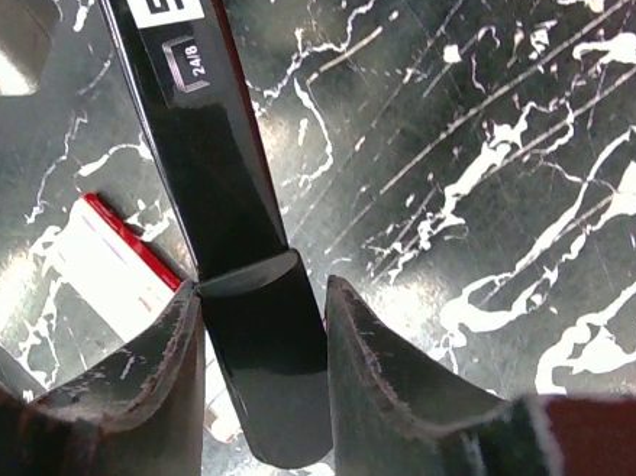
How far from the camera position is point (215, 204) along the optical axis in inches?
4.95

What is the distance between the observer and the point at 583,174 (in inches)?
8.17

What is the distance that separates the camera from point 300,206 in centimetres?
24.1

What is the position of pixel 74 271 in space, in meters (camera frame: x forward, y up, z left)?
(0.269, -0.016, 0.119)

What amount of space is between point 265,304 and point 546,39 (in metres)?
0.145

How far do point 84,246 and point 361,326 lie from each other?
0.199 metres

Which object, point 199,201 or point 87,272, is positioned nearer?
point 199,201

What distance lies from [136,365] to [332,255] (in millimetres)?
159

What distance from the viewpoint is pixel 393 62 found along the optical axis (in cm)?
21.8

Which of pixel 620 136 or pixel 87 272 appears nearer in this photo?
pixel 620 136

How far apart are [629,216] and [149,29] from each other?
0.175 metres

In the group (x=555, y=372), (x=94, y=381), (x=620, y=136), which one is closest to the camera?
(x=94, y=381)

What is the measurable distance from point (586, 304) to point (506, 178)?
55mm

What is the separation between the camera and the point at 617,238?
208mm

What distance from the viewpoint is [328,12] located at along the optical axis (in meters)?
0.222

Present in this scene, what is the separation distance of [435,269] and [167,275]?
4.75 inches

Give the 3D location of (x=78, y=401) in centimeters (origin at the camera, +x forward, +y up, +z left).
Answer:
(6.9, -2.0, 3.0)

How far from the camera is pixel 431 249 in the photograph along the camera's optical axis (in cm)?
22.8

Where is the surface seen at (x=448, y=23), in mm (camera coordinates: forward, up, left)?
(210, 79, -48)

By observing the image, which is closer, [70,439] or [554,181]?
[70,439]

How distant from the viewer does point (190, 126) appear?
121mm

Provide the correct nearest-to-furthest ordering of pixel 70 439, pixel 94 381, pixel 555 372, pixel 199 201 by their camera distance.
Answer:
1. pixel 70 439
2. pixel 94 381
3. pixel 199 201
4. pixel 555 372

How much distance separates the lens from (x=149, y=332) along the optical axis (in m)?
0.102
